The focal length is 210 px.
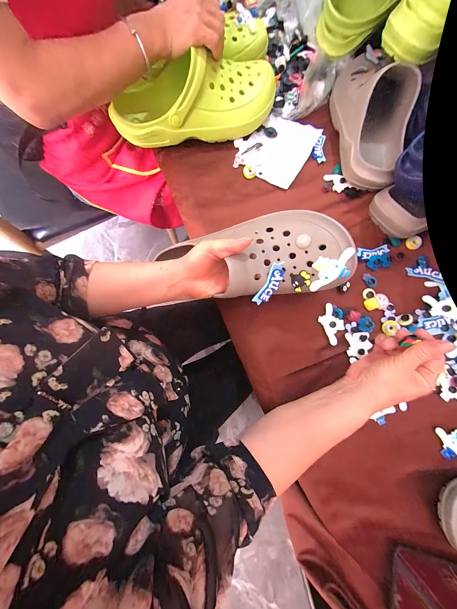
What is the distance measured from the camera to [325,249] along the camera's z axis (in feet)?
0.853

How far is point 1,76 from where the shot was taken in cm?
23.2

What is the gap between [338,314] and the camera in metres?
0.342

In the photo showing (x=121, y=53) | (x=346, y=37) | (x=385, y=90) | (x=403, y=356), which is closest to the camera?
(x=403, y=356)

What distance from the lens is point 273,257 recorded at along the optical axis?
0.273 m

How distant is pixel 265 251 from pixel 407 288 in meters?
0.278

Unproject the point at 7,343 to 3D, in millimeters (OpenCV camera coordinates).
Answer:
(-181, 32, 174)

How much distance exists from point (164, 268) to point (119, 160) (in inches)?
13.51

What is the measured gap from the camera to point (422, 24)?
0.294 metres

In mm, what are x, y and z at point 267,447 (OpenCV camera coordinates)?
(50, 184, 275)

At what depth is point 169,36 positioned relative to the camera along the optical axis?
302 millimetres

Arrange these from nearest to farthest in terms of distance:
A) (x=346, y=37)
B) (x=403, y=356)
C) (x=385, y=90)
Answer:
(x=403, y=356), (x=385, y=90), (x=346, y=37)

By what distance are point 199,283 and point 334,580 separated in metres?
0.433

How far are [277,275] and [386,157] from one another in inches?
14.77

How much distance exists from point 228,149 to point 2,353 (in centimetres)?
45.0

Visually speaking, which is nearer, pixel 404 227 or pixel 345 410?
pixel 345 410

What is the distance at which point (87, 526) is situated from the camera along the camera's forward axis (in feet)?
0.488

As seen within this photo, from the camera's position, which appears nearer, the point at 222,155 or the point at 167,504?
the point at 167,504

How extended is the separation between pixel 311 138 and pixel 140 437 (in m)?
0.546

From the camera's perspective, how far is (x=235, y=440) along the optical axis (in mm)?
294

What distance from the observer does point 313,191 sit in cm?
39.4

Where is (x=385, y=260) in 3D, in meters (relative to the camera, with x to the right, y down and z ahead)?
(0.269, -0.075, 0.365)
